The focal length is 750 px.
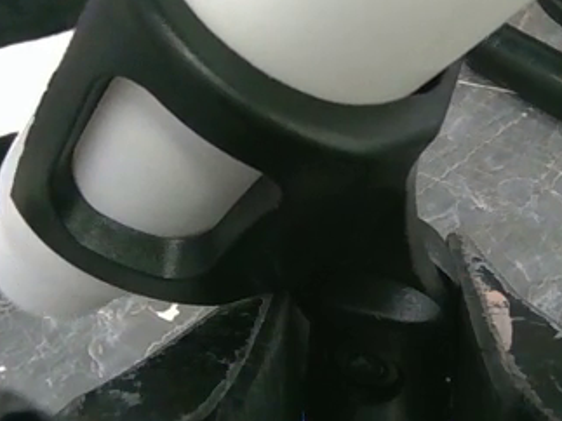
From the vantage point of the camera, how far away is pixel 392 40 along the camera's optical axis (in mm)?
69

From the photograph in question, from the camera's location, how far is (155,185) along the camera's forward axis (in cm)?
8.7

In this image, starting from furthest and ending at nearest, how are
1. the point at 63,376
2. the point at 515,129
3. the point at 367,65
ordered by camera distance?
the point at 515,129 > the point at 63,376 > the point at 367,65

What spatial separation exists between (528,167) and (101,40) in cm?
35.0

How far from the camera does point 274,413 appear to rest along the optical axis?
7.3 cm

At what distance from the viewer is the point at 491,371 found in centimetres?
8.3

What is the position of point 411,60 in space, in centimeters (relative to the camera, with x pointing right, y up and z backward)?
(1.3, 1.5, -7.1)

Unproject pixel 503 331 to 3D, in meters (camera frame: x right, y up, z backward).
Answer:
(0.029, -0.015, -0.094)

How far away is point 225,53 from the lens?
0.071m

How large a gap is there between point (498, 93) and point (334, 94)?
0.373 metres

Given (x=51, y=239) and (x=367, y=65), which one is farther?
(x=51, y=239)

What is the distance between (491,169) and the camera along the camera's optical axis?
0.387 meters

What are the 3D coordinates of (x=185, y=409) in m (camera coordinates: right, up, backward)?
(-0.009, -0.019, -0.075)

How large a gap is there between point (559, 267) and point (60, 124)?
0.316 metres

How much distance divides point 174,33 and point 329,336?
0.044 metres

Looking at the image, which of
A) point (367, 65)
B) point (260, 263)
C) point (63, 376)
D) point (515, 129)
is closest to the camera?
point (367, 65)

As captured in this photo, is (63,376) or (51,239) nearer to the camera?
(51,239)

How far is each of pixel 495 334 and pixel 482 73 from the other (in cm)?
35.9

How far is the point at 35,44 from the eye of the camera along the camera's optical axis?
0.357 metres

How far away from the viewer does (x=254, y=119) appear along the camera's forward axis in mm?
71

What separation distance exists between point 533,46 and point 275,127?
37.3 centimetres

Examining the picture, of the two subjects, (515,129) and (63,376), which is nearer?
(63,376)

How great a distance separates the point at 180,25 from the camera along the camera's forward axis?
71 millimetres
